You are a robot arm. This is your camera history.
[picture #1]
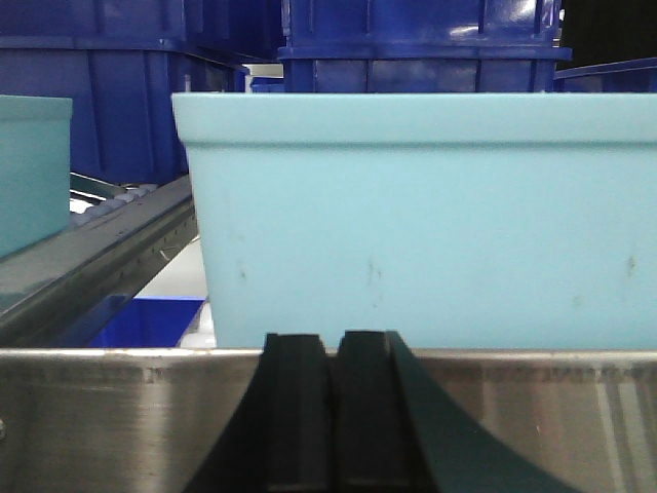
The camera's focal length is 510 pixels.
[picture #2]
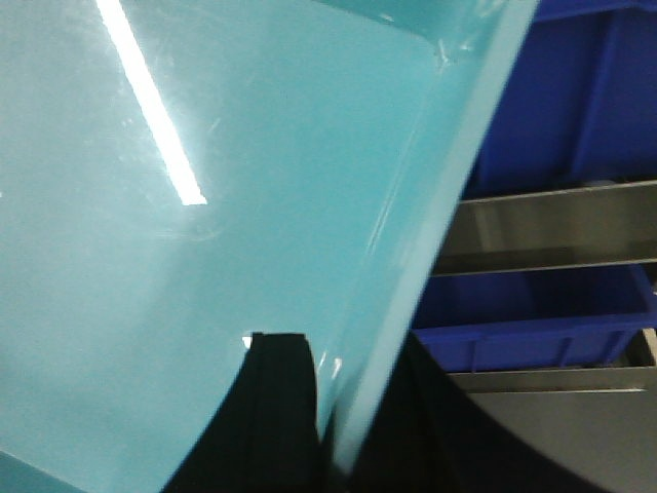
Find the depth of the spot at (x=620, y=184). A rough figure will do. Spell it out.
thirty-eight centimetres
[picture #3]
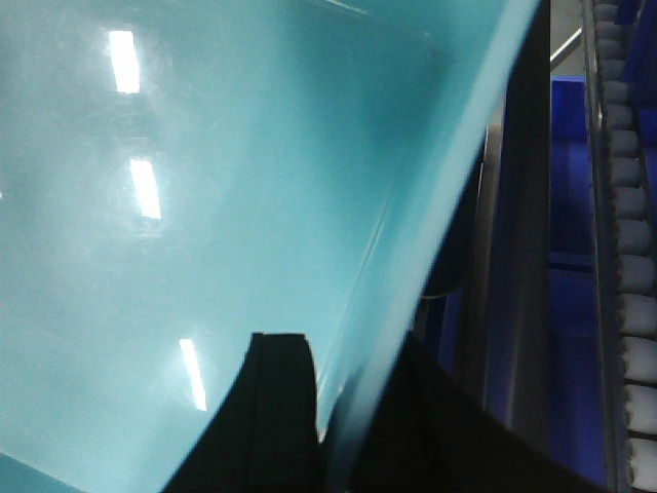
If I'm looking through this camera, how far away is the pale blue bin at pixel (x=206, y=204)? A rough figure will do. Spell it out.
nineteen centimetres
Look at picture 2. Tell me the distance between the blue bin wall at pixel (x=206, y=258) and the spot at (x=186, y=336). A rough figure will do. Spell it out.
three centimetres
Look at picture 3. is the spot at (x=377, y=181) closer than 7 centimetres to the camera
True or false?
false
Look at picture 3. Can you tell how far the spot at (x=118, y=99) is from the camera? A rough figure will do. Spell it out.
nineteen centimetres
